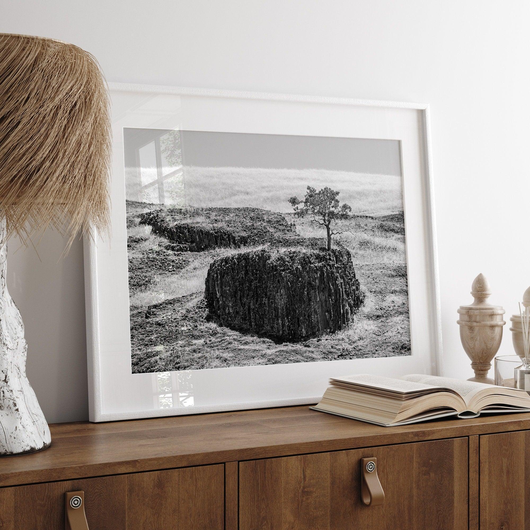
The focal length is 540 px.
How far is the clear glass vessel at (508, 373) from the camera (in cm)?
136.9
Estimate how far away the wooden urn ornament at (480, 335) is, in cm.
147.2
